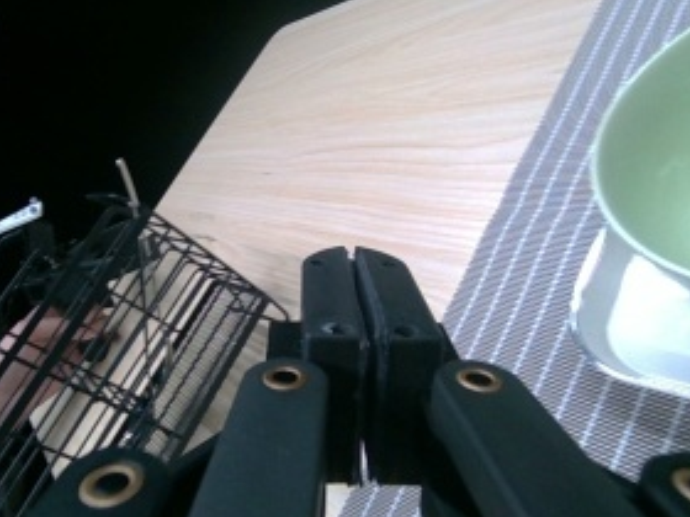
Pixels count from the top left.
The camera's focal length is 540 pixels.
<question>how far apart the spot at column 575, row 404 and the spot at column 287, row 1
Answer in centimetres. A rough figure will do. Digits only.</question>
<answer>144</answer>
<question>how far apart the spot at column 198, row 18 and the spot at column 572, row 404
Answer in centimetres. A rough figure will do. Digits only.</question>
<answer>131</answer>
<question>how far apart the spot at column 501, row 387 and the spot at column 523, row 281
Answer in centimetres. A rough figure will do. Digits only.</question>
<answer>21</answer>
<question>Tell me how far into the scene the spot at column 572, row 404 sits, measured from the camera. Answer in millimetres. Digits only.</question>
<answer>225</answer>
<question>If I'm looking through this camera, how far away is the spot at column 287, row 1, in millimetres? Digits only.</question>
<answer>1427</answer>
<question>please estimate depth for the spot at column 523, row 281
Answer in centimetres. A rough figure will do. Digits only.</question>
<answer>27</answer>
